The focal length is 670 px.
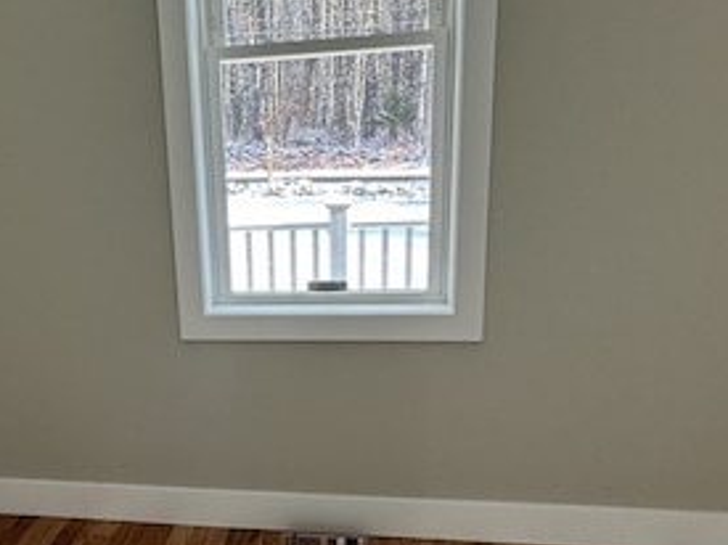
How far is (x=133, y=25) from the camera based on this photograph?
5.80ft

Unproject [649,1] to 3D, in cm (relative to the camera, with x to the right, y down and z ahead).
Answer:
(64, -63, 180)

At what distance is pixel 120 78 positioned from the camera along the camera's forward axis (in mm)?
1789

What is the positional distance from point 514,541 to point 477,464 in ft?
0.86

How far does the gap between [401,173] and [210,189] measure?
21.4 inches

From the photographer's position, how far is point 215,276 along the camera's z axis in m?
1.96

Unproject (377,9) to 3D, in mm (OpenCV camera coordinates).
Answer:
(7, -699, 1891)

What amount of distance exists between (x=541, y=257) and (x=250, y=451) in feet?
3.27

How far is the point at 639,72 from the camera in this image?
1832 millimetres

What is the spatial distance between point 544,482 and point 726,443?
0.47m

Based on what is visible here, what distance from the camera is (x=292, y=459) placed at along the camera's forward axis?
2.01 metres

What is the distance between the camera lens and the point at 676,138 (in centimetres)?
187

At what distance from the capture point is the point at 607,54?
182 cm

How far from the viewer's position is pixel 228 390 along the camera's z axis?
1973 mm

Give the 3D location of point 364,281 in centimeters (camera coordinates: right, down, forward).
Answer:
(-2, 3, 205)

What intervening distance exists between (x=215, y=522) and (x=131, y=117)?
4.13 feet

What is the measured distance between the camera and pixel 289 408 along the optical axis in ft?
6.52

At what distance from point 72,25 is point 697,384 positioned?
6.37ft
